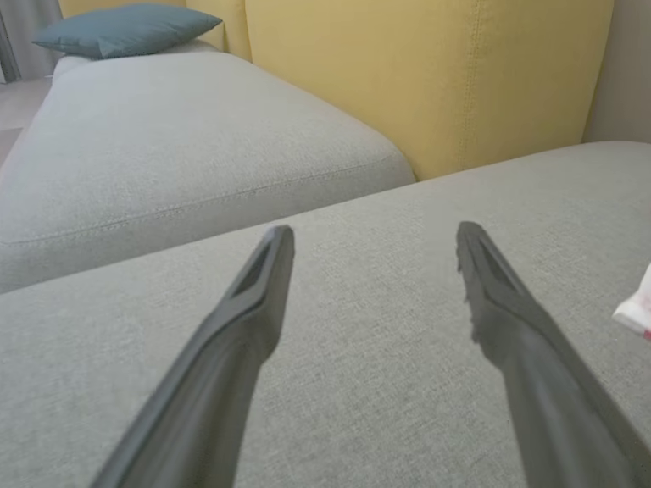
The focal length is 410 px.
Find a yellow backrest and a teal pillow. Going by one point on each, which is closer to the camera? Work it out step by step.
Yellow backrest: at (427, 12), depth ≈ 58.9 cm
Teal pillow: at (137, 29), depth ≈ 137.3 cm
Comparison: 58.9 < 137.3
Answer: yellow backrest
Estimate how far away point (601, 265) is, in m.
0.289
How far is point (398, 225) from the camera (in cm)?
34.7
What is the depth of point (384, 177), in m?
0.613
